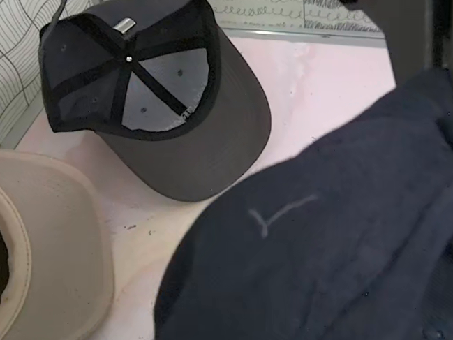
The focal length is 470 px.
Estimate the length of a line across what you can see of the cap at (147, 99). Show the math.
True size ≈ 17.3 cm
Edges: (97, 132), (233, 46)
Size in pixels = √((233 - 97)² + (132 - 46)²) = 161 px
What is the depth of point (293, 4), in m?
0.741
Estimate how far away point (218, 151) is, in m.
0.513
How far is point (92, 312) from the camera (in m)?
0.415
